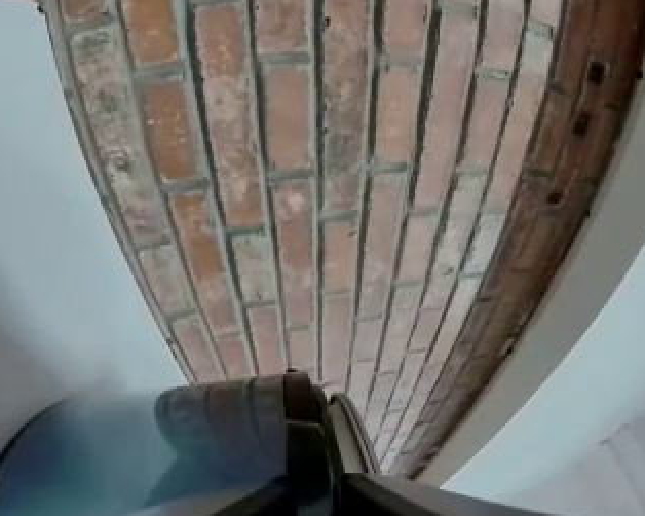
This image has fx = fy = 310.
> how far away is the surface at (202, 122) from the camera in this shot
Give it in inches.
11.7 inches.
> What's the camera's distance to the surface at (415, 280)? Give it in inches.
18.7 inches.
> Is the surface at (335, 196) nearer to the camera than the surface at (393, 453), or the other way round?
The surface at (335, 196).
